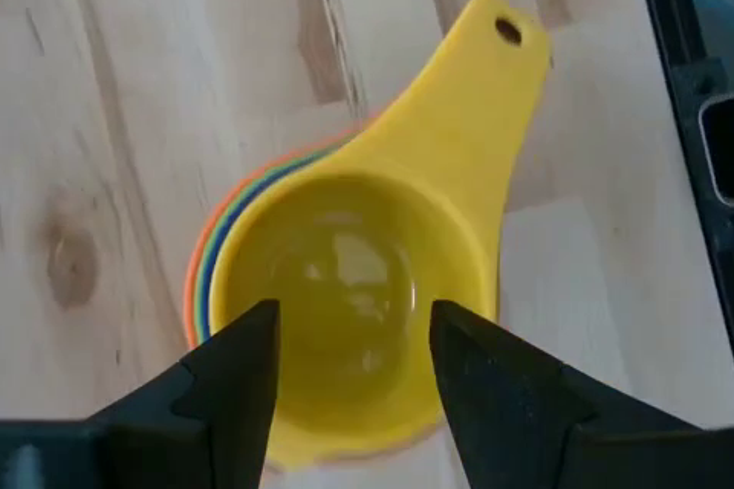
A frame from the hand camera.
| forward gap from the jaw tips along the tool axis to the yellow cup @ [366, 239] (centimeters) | 3.3 |
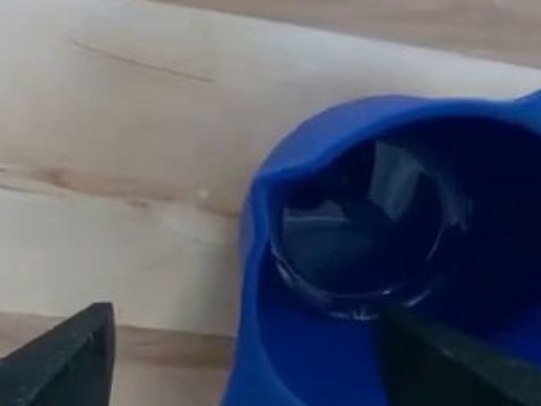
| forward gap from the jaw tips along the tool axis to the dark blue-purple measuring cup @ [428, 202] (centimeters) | 4.6 |
